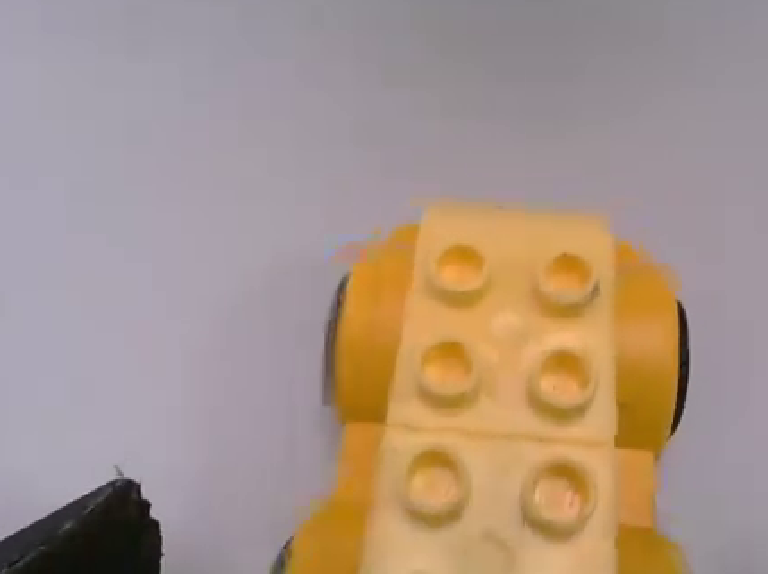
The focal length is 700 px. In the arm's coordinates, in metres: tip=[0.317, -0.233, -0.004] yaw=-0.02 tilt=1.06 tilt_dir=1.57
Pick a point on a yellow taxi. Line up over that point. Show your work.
Yellow taxi: at (503, 372)
Spot straight below the gripper: (486, 522)
Error right in the image ≈ 0.003 m
Error up in the image ≈ 0.019 m
Image right, in the arm's axes = (cos(yaw), sin(yaw)) = (cos(-0.02), sin(-0.02)) = (1.000, -0.020)
Image up, in the arm's axes = (-sin(yaw), cos(yaw)) = (0.020, 1.000)
Move = error right * image right + error up * image up = 0.003 * (1.000, -0.020) + 0.019 * (0.020, 1.000) = (0.003, 0.019) m
Target = tip + move = (0.317, -0.233) + (0.003, 0.019) = (0.320, -0.214) m
Length of the move = sqrt(0.003^2 + 0.019^2) = 0.019 m
Lined up to begin with (within 0.02 m)? 0.019 < 0.02, so yes
